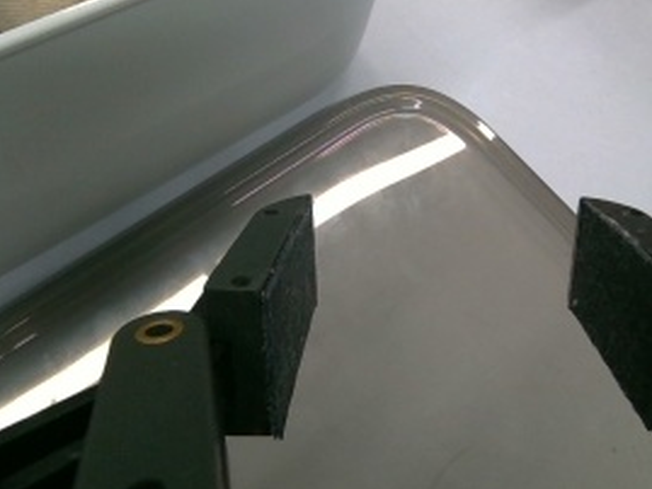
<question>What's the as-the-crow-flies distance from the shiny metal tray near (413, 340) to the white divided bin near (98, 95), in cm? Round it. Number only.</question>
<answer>10</answer>
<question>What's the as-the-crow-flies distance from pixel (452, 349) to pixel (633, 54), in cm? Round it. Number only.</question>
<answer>16</answer>
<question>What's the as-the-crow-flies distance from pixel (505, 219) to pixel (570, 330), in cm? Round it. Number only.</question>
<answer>4</answer>
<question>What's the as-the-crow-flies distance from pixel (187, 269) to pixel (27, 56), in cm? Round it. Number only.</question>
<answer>7</answer>
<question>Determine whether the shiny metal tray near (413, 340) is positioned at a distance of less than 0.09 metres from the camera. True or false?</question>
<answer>False.</answer>
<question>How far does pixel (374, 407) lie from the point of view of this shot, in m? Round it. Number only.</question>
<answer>0.14</answer>
